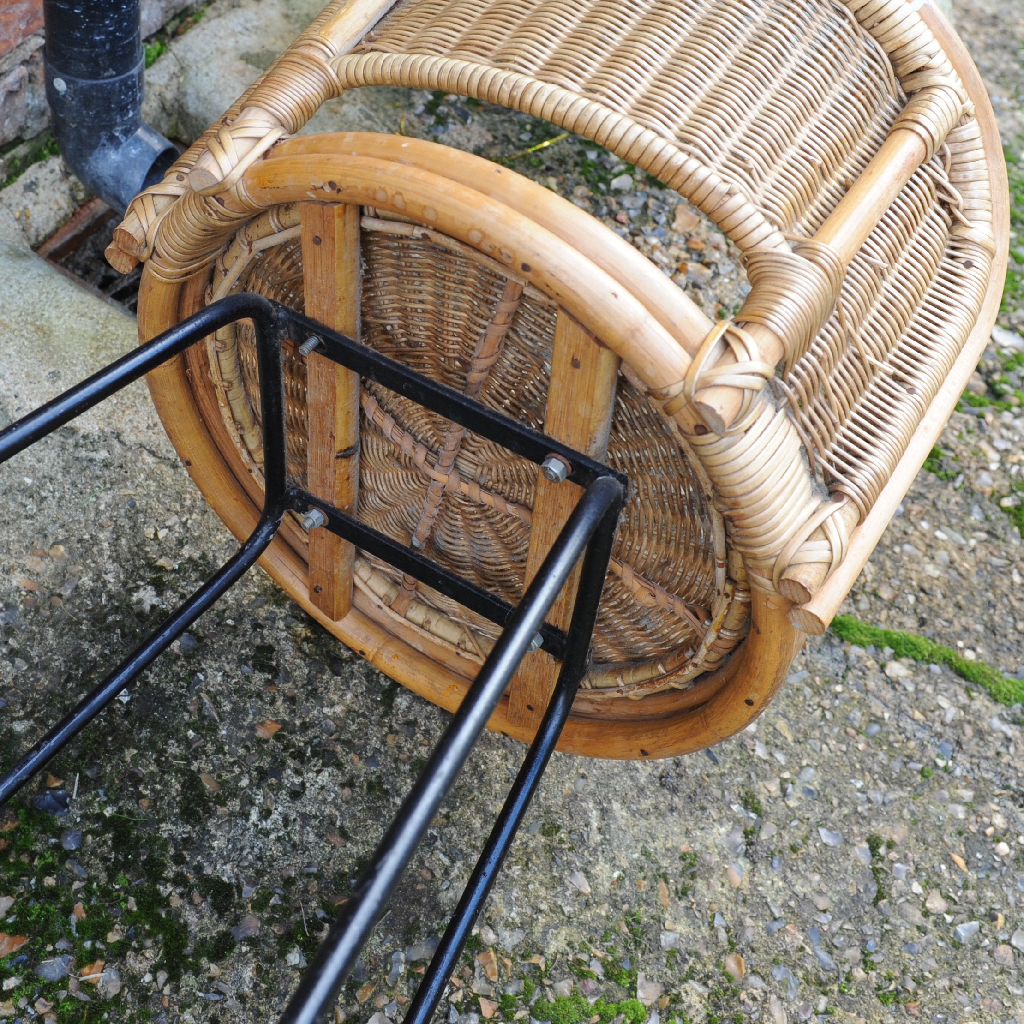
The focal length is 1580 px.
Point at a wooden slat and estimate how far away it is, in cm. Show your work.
Pixel: (558, 500)
Edge pixels: (527, 724), (586, 331)
Apparent span = √((586 - 527)² + (724 - 331)²) = 397 px
Real span ≈ 20.1 cm
Distance = focal length × real span / apparent span = 1580 × 20.1 / 397 = 80.0 cm
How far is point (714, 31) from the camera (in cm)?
87.7
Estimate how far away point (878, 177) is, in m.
0.860
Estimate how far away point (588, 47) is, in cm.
85.4
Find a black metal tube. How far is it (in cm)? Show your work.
Pixel: (445, 401)
Edge pixels: (288, 315), (623, 482)
Apparent span = √((623 - 288)² + (482 - 315)²) = 374 px
Real span ≈ 19.4 cm
Distance = focal length × real span / apparent span = 1580 × 19.4 / 374 = 82.0 cm
